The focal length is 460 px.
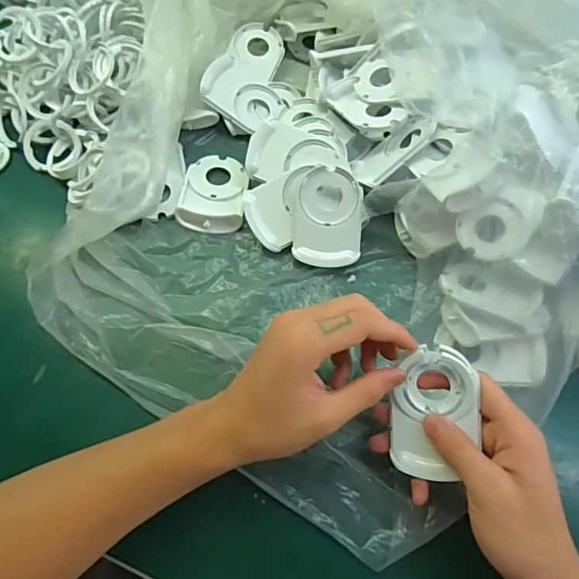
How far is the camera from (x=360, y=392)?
278mm

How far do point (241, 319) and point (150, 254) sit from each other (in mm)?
104

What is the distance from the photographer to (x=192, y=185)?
0.437 metres

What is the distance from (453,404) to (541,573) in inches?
3.75

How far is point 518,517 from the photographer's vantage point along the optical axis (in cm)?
24.8

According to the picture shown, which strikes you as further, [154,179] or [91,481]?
[154,179]

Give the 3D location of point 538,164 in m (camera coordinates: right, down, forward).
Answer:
(0.176, -0.088, 0.303)

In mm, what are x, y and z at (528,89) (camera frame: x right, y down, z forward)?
(193, -162, 345)

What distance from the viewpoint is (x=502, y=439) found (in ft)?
0.885

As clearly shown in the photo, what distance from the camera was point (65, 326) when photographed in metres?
0.388

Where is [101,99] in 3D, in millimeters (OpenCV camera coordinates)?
(-176, -181, 445)

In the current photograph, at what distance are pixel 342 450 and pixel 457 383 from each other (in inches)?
3.87

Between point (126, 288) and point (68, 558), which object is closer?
point (68, 558)

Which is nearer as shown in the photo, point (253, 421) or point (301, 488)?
point (253, 421)

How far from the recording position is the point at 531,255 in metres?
0.353

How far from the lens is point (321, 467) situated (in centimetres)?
33.3

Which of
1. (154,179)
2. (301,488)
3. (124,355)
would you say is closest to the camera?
(301,488)

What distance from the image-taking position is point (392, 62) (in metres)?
0.404

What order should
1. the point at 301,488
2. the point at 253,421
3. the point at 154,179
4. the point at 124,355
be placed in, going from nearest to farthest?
the point at 253,421 → the point at 301,488 → the point at 124,355 → the point at 154,179

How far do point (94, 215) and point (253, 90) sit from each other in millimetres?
200

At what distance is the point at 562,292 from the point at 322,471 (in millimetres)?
235

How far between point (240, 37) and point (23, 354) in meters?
0.379

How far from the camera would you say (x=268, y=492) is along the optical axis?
0.331 m
